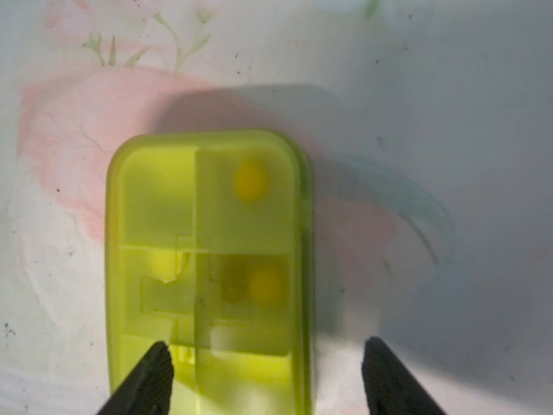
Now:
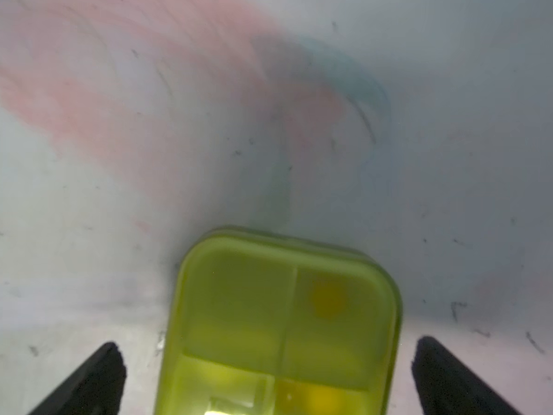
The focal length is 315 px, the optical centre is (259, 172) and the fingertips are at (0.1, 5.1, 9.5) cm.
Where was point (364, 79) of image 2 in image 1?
[419, 195]
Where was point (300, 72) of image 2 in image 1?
[346, 190]
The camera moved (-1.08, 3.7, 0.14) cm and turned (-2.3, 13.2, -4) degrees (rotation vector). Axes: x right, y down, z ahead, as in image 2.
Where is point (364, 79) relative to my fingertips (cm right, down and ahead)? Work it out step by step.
In image 1: (419, 195)
Lens distortion: small
Without the rotation = (419, 195) rotated by (2.3, -13.2, 4) degrees = (334, 189)
Disparity in y = 189 - 79 = 110 px
Pixels from centre = 189 - 172 = 17 px
Depth = (focal length * move down - pixels from centre * move ahead) / disparity = (315 * 3.7 - 17 * 0.14) / 110 = (1165.5 - 2.38) / 110 = 1163.12 / 110 = 10.6 cm
Right of the camera: about 3.5 cm
Down from the camera: about -2.9 cm
From the fingertips = (right, down, depth) - fingertips = (3.5, -2.9, 10.6) - (0.1, 5.1, 9.5) = (3.4, -8.0, 1.1) cm
Between the fingers? no
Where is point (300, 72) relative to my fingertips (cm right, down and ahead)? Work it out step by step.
In image 1: (346, 190)
Lens distortion: small
Without the rotation = (346, 190) rotated by (2.3, -13.2, 4) degrees = (270, 180)
Disparity in y = 180 - 72 = 108 px
Pixels from centre = 180 - 172 = 8 px
Depth = (focal length * move down - pixels from centre * move ahead) / disparity = (315 * 3.7 - 8 * 0.14) / 108 = (1165.5 - 1.12) / 108 = 1164.38 / 108 = 10.8 cm
Right of the camera: about 1.4 cm
Down from the camera: about -3.2 cm
From the fingertips = (right, down, depth) - fingertips = (1.4, -3.2, 10.8) - (0.1, 5.1, 9.5) = (1.3, -8.3, 1.3) cm
Between the fingers? no
